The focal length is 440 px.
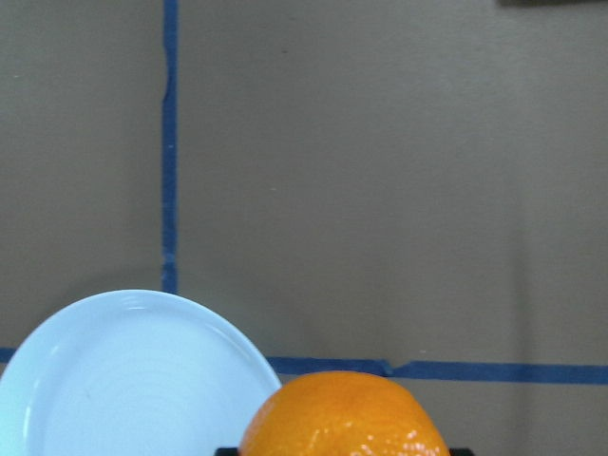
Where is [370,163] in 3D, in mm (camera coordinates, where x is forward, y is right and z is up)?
(258, 39, 37)

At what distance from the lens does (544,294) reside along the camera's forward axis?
237 mm

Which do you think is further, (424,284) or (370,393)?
(424,284)

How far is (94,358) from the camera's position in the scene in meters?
0.264

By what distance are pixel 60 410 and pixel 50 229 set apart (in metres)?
0.113

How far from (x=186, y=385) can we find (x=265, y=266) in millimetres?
83

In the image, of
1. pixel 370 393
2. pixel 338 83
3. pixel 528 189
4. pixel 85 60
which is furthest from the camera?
pixel 85 60

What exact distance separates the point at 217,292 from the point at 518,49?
0.738 feet

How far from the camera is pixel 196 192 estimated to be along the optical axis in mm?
272

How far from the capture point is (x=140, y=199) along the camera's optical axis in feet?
0.912

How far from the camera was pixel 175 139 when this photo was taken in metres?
0.277

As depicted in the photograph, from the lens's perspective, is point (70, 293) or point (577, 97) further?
point (70, 293)

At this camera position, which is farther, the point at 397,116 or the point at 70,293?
the point at 70,293

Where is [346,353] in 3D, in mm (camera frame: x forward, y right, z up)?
(250, 23, -73)

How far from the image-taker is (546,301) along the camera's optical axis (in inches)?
9.33

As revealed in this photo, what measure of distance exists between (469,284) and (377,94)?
122mm

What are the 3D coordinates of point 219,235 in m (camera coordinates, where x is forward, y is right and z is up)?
(0.268, -0.052, -0.005)

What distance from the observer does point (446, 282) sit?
24.6 cm

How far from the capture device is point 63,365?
0.867 ft

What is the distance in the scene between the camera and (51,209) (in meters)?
0.287

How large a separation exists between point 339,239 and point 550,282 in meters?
0.117

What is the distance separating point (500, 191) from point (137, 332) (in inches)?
8.84

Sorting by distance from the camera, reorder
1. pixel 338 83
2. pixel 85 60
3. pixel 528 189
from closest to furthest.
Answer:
pixel 528 189 < pixel 338 83 < pixel 85 60
